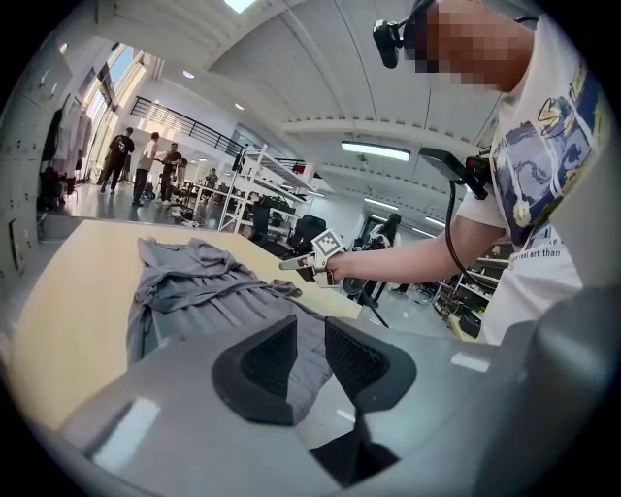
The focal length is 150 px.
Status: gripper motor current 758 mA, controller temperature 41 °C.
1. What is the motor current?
758 mA
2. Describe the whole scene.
A gray garment lies on a light wooden table in front of a gripper with dark jaws, while a person in a printed white T-shirt reaches in from the right with a device marked with a square black-and-white pattern. Behind them is a large, bright indoor space with shelves, equipment and hanging clothes. A few people stand in the background on the left.
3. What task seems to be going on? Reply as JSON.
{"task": "handling or folding a gray garment on a table"}
4. Of the two, point (343,142) and the dress @ (193,282), which is closest to the camera? Answer in JSON.
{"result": "dress @ (193,282)"}
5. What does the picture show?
It shows a fisheye view from a gripper of a gray garment on a table, with a person working beside it in a large workshop-like room.
